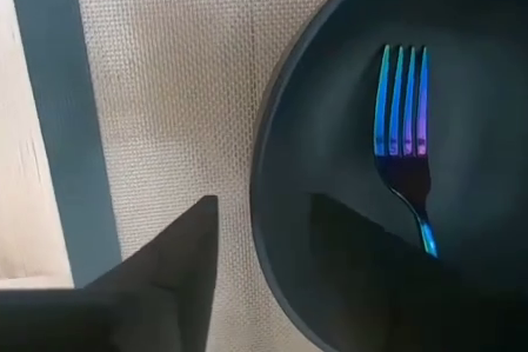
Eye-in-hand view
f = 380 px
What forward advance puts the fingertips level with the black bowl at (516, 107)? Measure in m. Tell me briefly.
I'd say 0.053 m.

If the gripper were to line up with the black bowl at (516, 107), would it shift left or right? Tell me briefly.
Right for the black bowl at (516, 107).

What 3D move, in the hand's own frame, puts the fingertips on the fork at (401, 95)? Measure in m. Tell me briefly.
You'd move 0.056 m to the right, 0.022 m up and 0.050 m forward.

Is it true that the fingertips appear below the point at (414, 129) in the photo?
Yes.

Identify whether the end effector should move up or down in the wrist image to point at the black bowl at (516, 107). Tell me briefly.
Shift up, then it points at the black bowl at (516, 107).

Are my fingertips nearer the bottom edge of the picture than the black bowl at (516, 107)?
Yes.

